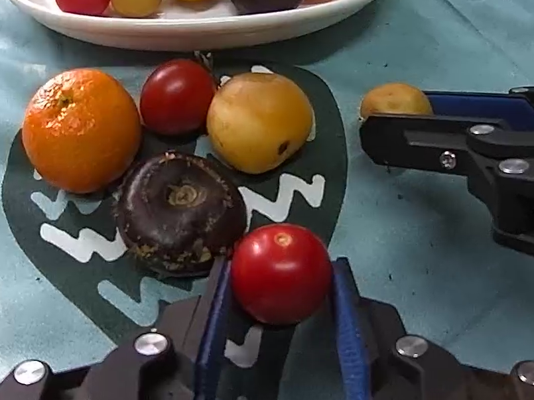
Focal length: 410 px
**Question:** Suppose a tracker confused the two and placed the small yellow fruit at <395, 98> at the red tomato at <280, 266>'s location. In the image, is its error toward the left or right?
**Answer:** Left.

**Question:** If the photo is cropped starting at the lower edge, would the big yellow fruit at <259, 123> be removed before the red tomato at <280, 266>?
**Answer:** No.

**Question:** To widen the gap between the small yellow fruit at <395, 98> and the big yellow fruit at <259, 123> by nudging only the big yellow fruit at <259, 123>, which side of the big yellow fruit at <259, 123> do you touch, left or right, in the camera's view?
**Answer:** Right.

